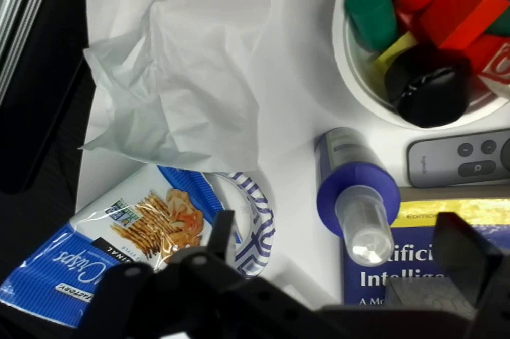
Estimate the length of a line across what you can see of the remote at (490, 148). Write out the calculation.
Real size: about 4.6 cm
Endpoints: (488, 131), (494, 181)
Size in pixels = sqrt((494 - 488)^2 + (181 - 131)^2) = 50 px
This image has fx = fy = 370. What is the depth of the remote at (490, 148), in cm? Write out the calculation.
Depth = focal length * real size / size in pixels = 370 * 4.6 / 50 = 34.0 cm
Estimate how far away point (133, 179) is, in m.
0.311
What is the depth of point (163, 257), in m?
0.340
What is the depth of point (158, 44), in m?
0.297
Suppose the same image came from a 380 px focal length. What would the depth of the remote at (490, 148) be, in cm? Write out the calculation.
Depth = focal length * real size / size in pixels = 380 * 4.6 / 50 = 35.0 cm
